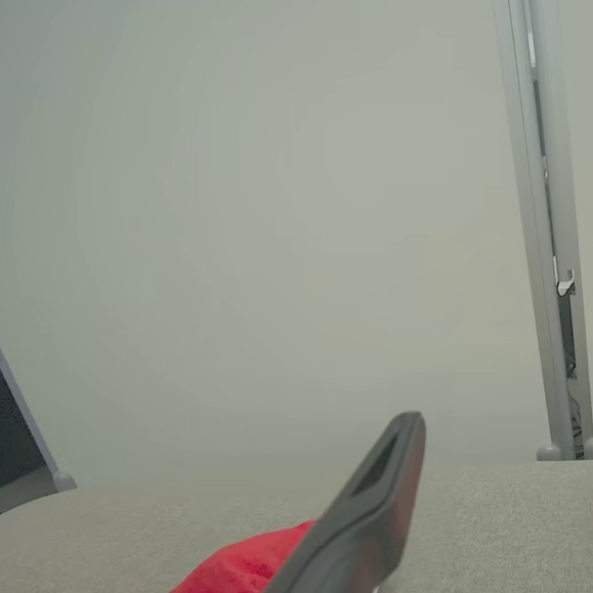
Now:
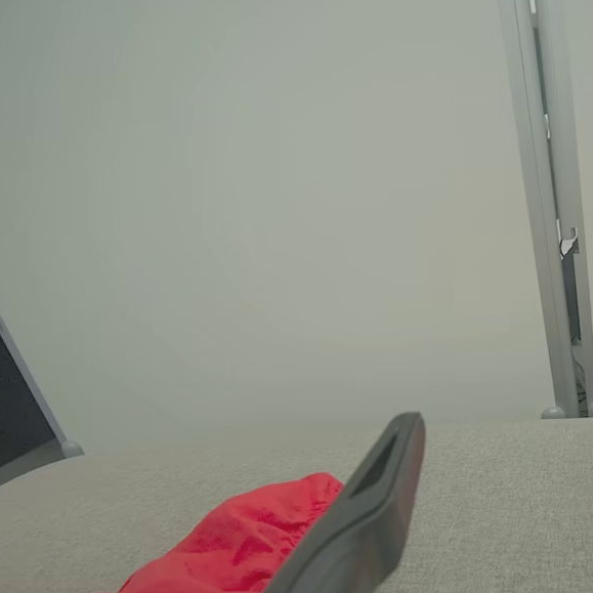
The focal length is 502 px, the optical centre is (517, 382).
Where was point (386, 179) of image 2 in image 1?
[388, 220]
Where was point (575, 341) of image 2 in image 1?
[570, 373]
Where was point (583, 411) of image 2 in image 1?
[579, 452]
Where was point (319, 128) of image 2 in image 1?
[323, 170]
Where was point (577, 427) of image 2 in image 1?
[572, 471]
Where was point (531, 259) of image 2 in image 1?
[528, 299]
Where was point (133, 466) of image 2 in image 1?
[125, 503]
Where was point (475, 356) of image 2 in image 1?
[472, 393]
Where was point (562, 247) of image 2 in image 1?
[559, 288]
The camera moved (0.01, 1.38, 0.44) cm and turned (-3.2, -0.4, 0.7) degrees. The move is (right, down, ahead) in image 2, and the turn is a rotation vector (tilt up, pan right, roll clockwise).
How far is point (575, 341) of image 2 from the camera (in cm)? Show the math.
Same point in image 1: (570, 373)
Lens distortion: small
With the camera's turn undone = (570, 373) rotated by (3.2, 0.4, -0.7) degrees = (573, 344)
Shift in y = 344 - 341 = 3 px, too small to triangulate
Estimated depth: about 74.5 cm
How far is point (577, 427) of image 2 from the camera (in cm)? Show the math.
Same point in image 1: (572, 471)
Lens distortion: small
With the camera's turn undone = (572, 471) rotated by (3.2, 0.4, -0.7) degrees = (576, 442)
Shift in y = 442 - 427 = 15 px
Pixels from centre = 442 - 382 = 60 px
Depth = (focal length * move down - pixels from centre * move ahead) / shift = (502 * 1.38 - 60 * 0.44) / 15 = (692.76 - 26.4) / 15 = 666.36 / 15 = 44.4 cm
